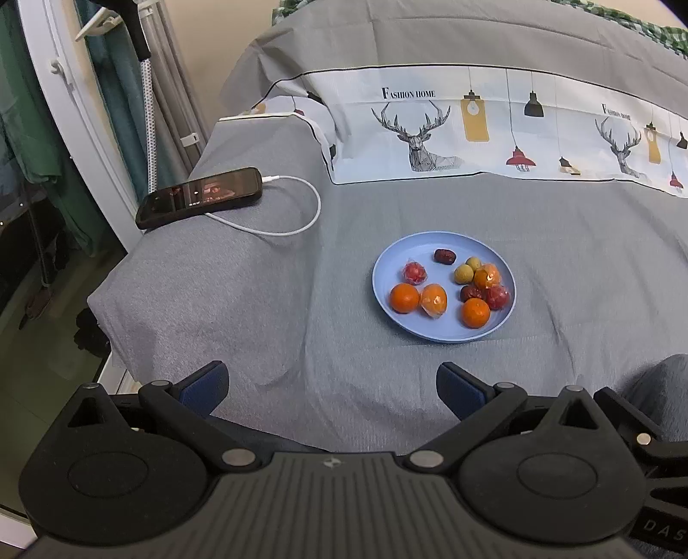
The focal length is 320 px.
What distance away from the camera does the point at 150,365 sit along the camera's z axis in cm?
24.5

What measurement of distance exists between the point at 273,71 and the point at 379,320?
67.2cm

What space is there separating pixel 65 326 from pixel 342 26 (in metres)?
1.521

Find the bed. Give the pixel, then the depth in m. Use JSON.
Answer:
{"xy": [258, 301], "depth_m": 0.323}

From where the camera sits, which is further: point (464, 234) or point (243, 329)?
point (464, 234)

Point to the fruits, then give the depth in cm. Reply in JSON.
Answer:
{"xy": [434, 300], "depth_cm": 38.8}

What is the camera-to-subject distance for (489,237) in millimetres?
493

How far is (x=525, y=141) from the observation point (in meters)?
0.633

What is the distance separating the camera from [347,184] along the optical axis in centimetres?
66.1

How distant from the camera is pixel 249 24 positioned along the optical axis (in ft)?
2.309

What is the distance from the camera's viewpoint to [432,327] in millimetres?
393

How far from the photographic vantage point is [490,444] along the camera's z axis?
61 millimetres

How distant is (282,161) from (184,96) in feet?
2.308

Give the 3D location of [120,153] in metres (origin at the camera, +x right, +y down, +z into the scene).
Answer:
(-0.661, -0.412, 0.758)

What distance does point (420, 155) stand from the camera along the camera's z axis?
2.209ft

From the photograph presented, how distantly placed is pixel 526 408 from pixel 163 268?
32.1 cm

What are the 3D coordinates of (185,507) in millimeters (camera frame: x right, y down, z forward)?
(-26, 39, 42)

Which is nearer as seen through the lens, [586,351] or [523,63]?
[586,351]

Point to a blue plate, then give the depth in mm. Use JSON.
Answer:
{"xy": [387, 267], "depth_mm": 459}
